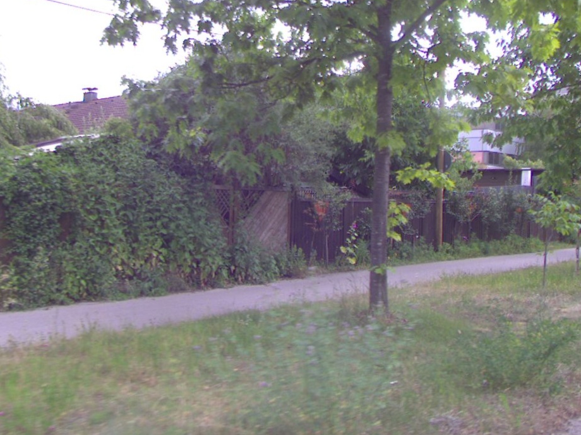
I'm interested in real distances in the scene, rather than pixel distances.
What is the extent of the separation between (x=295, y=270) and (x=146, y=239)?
3637 mm

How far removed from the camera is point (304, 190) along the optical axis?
537 inches

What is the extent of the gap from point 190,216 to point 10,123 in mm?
4723

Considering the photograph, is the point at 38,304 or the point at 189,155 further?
the point at 189,155

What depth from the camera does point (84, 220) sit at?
33.9 feet

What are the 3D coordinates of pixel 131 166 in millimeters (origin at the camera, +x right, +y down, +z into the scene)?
(-2949, -918, 11364)

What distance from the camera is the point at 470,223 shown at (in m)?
21.5

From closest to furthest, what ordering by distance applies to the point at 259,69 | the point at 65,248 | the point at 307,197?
the point at 259,69, the point at 65,248, the point at 307,197

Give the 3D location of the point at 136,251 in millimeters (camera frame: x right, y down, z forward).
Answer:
(-2780, 608, 11073)

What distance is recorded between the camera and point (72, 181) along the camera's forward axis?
10.3 metres

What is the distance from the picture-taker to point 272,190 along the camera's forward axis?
14.1 m

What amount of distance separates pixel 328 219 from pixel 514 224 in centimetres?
949

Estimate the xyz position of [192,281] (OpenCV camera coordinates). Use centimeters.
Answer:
(-182, 115, 1157)

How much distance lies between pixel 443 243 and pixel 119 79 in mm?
12482

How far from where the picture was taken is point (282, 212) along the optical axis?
1455cm

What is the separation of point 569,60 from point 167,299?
10003mm

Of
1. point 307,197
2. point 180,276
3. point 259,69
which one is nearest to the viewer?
point 259,69

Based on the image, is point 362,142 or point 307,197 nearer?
point 307,197

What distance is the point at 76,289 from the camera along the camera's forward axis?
9.67 metres

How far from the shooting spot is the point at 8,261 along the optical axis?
9.59 metres

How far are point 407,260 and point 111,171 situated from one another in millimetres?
8966

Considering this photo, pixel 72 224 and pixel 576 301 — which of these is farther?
pixel 72 224

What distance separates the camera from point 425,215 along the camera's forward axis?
754 inches
